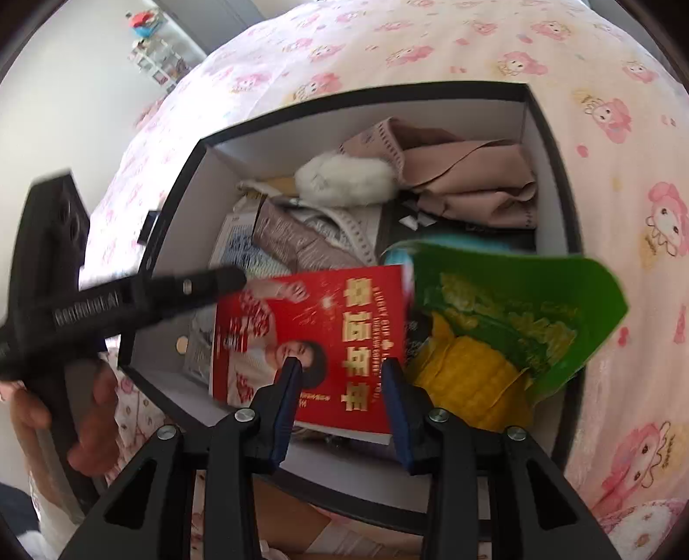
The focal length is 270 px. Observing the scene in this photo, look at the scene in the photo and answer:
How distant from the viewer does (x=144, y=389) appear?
0.159 m

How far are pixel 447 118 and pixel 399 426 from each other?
0.545 feet

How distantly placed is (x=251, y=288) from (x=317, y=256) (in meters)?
0.047

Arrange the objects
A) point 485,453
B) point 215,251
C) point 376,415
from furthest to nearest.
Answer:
point 215,251 → point 376,415 → point 485,453

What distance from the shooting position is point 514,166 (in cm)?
12.5

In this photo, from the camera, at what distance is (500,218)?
0.137 meters

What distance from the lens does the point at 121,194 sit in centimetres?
57.1

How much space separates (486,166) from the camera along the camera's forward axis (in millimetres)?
131

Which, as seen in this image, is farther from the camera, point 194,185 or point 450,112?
point 194,185

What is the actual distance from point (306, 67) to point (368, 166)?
0.401 m

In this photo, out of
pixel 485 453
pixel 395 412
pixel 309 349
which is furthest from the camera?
pixel 309 349

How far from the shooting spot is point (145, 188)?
0.471m

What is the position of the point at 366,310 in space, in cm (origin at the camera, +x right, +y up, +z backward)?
(1.1, -1.5, -13.2)

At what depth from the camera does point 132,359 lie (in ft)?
0.590

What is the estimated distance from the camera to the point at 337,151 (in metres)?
0.183

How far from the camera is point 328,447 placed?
147 millimetres

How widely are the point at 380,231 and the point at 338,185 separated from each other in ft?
0.134

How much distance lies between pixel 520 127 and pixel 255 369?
8.93 inches

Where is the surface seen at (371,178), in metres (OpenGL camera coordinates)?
(0.017, 0.062, -0.157)

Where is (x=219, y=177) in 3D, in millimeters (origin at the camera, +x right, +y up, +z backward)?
(-132, 111, -250)

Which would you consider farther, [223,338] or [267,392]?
[223,338]

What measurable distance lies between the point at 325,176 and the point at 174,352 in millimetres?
211

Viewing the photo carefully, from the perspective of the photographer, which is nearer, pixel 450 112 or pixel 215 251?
pixel 450 112
